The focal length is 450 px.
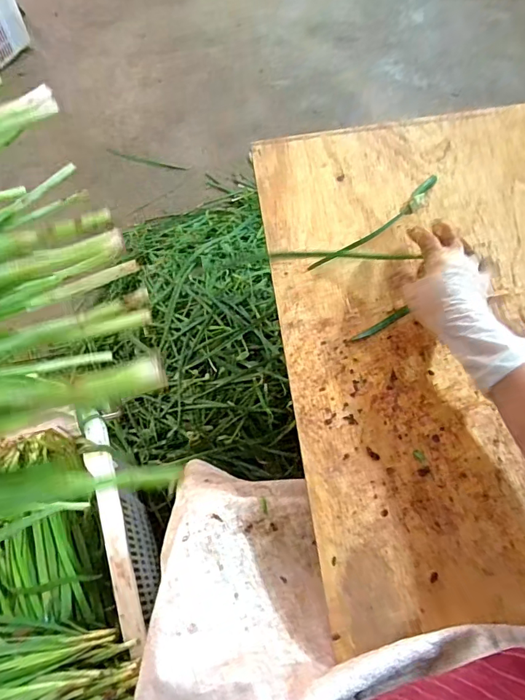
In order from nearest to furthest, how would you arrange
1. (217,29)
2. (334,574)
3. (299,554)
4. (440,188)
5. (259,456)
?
(334,574), (299,554), (440,188), (259,456), (217,29)

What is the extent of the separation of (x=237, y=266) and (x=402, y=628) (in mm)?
764

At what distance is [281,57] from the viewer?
5.255 feet

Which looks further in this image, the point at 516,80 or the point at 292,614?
the point at 516,80

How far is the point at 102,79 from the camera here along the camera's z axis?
1557mm

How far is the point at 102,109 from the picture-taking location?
1444 mm

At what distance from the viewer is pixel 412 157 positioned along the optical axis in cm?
59.4

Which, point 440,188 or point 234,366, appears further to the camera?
point 234,366

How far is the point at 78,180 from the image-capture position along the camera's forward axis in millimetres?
1289

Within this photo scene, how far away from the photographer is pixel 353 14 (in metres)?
1.719

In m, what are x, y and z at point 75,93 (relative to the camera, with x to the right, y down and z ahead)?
(-0.632, -0.866, 1.505)

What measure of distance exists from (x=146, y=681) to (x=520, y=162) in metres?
0.700

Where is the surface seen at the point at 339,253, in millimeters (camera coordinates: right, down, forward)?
(88, -111, 512)

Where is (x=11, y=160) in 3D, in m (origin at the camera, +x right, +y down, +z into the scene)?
(-0.757, -0.570, 1.345)

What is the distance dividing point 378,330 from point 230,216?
770mm

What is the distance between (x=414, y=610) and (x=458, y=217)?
0.425 m

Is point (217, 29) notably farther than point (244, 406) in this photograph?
Yes

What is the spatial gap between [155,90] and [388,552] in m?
1.607

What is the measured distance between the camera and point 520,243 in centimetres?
52.1

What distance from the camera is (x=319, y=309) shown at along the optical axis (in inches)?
19.49

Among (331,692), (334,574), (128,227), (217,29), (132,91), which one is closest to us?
(331,692)

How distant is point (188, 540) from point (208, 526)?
23 mm

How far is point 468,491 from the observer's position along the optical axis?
0.403 metres
